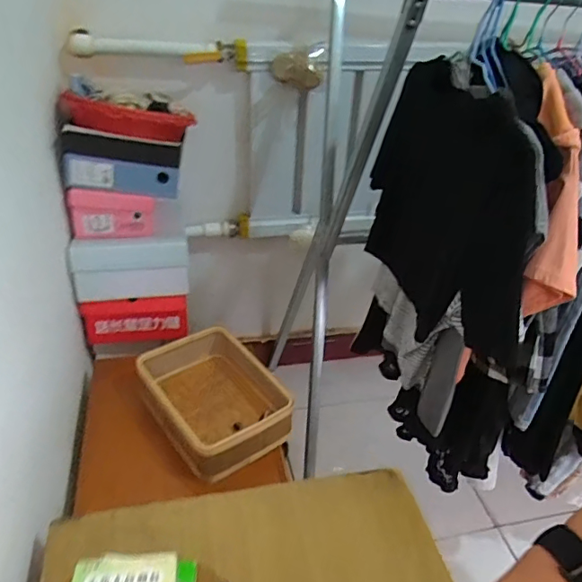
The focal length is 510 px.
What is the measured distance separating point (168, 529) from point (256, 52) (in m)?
0.986

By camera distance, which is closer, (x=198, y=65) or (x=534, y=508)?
(x=198, y=65)

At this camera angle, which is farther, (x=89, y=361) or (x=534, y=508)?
(x=534, y=508)

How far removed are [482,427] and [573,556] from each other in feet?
2.350

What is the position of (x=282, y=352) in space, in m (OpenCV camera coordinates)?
(-0.029, 0.210, 1.734)

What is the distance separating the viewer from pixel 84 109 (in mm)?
975

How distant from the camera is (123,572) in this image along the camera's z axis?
18.65 inches

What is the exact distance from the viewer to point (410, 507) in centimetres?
72.4

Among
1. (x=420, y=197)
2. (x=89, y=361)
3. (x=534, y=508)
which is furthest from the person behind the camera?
(x=534, y=508)

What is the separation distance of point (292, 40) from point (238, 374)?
0.758 metres

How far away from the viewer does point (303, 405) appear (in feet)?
5.287

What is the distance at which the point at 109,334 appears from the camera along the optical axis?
114.0 cm

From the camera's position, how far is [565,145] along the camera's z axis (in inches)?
25.57

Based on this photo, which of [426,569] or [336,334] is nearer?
[426,569]

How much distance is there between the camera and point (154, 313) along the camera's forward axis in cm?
113.9

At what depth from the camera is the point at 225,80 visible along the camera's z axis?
3.922 ft

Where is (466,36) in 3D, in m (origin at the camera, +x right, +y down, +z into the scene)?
(0.423, -0.614, 1.226)

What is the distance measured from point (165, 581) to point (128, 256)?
72.6 centimetres

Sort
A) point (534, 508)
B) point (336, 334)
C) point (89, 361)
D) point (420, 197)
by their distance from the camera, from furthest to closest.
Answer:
point (336, 334) > point (534, 508) > point (89, 361) > point (420, 197)

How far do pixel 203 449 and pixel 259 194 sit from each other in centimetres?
80.8

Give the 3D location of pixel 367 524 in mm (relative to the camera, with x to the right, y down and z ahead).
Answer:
(106, 323, 702)

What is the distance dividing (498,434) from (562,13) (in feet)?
2.438

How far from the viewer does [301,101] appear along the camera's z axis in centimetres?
123.4
